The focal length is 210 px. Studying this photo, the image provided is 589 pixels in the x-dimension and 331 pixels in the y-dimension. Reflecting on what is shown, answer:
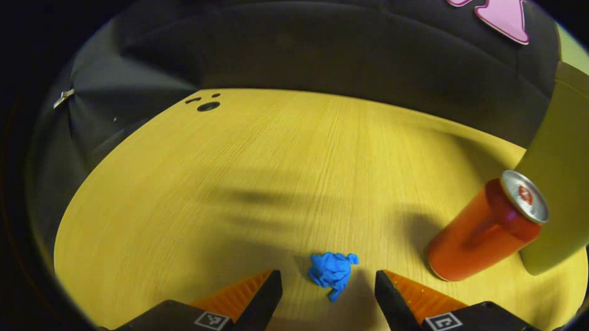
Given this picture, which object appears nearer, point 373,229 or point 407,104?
point 373,229

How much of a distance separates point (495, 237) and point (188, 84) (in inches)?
27.19

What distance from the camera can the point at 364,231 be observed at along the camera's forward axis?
17.8cm

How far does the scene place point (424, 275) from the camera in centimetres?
13.2

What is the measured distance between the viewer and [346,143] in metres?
0.298

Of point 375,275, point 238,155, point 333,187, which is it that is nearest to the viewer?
point 375,275

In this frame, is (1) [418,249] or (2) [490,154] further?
(2) [490,154]

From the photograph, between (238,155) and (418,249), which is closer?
(418,249)

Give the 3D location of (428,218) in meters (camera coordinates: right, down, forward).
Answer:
(0.150, 0.065, 0.184)

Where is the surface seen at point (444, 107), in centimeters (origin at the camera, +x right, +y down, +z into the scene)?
(33.3, -16.5, 35.5)

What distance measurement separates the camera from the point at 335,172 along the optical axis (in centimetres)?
24.6

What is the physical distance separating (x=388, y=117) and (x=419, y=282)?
1.177 feet

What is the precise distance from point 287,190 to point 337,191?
0.057 meters

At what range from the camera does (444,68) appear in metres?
0.281

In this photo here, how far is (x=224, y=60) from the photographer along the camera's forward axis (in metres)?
0.410

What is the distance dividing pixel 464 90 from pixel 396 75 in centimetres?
16.0

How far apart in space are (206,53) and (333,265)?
1.762 feet

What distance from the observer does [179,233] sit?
0.581 feet

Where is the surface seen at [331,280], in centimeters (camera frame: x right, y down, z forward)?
(2.5, 9.8, 12.7)

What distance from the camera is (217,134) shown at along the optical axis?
324 mm

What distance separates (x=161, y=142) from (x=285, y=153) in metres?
0.245

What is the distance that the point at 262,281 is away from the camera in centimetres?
11.7

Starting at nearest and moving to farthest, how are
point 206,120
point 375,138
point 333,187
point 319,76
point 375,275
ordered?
point 375,275 → point 333,187 → point 375,138 → point 206,120 → point 319,76
